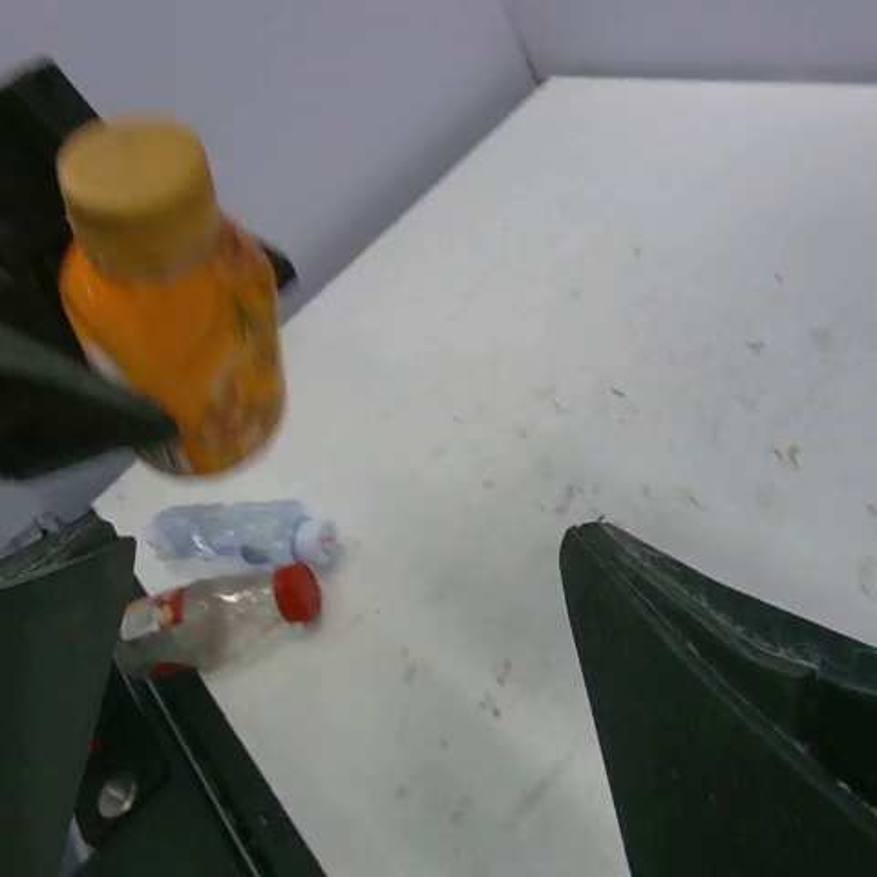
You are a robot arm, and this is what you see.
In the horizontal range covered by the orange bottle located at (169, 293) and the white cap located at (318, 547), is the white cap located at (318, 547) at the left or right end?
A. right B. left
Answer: A.
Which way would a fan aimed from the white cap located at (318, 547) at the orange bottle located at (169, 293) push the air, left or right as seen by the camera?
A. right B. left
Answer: B.
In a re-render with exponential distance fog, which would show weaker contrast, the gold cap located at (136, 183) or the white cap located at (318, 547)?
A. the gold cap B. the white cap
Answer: B.
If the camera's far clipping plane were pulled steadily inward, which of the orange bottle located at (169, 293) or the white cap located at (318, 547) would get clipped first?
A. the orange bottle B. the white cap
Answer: B.
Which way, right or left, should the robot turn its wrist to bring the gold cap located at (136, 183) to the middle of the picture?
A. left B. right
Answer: A.
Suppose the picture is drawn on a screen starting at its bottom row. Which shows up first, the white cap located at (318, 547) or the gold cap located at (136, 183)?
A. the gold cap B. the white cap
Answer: B.
